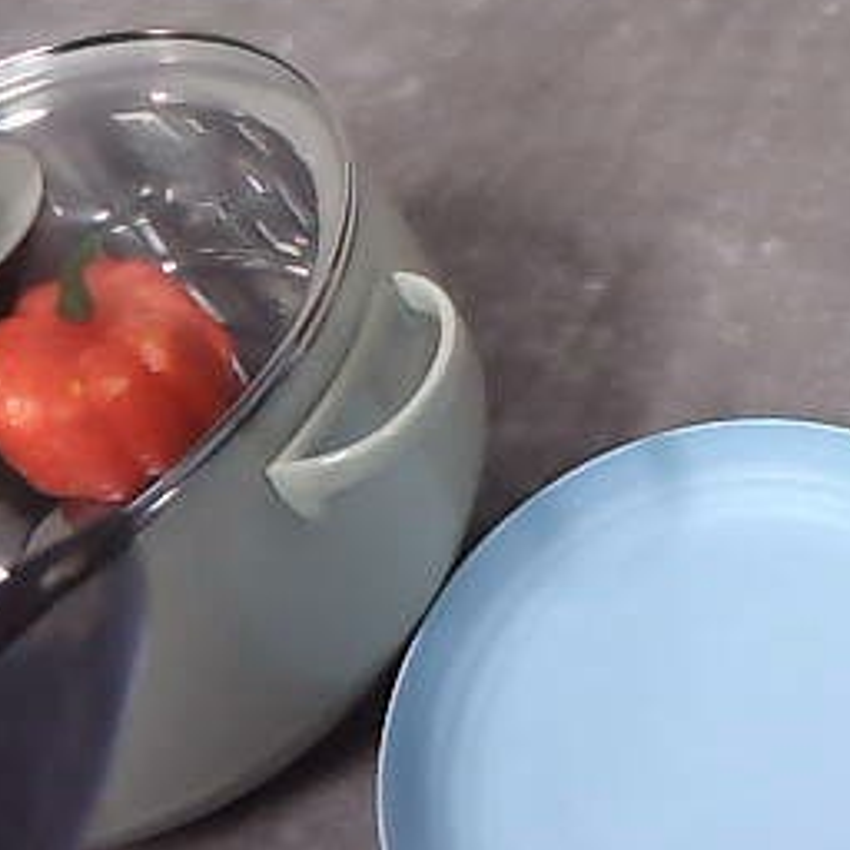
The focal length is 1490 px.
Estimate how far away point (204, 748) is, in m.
0.413
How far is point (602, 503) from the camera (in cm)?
47.8
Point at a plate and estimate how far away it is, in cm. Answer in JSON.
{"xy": [742, 735], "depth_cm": 42.6}
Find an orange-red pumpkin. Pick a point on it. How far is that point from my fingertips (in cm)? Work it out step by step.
Where the fingertips would meet: pixel (583, 553), depth ≈ 13.4 cm
Orange-red pumpkin: pixel (101, 376), depth ≈ 46.3 cm
Ahead = object depth - fingertip depth = 46.3 - 13.4 = 32.9 cm
Right of the fingertips ≈ -14.9 cm
Down from the fingertips ≈ 0.9 cm
Distance = √(ahead² + right² + down²) = √(32.9² + (-14.9)² + 0.9²) = 36.1 cm
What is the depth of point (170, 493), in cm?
37.2
